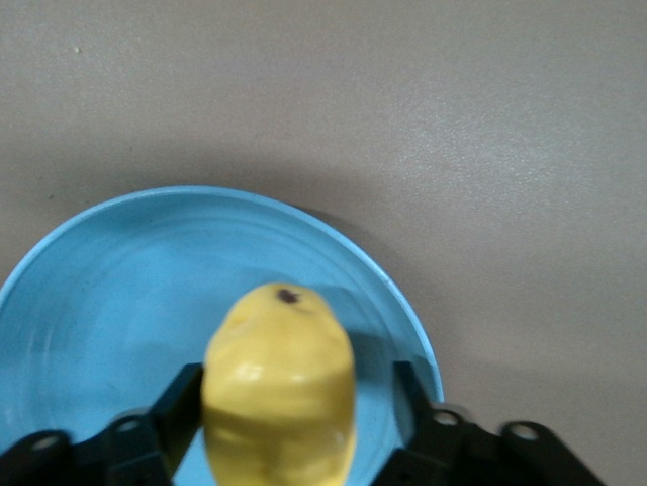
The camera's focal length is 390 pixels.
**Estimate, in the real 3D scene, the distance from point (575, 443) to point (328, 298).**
13.4 cm

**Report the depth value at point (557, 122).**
15.8 cm

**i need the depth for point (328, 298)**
16.5 cm

